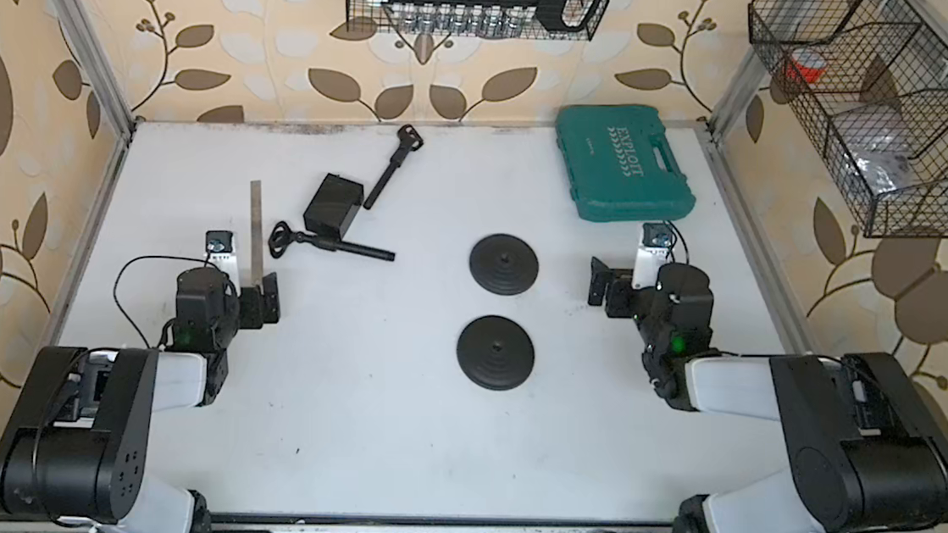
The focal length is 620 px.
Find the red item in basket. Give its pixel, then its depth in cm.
(805, 64), 89.5 cm
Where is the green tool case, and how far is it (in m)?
(618, 163), 1.101 m
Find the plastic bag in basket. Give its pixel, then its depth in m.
(879, 154), 0.753 m
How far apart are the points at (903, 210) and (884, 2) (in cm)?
33.3
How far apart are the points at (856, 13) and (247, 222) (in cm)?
96.2
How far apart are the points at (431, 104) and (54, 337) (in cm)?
77.5
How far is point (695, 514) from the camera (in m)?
0.67
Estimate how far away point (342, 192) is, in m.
1.08
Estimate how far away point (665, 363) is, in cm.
72.5
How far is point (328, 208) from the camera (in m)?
1.06
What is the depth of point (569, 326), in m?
0.95
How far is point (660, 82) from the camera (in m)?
1.18
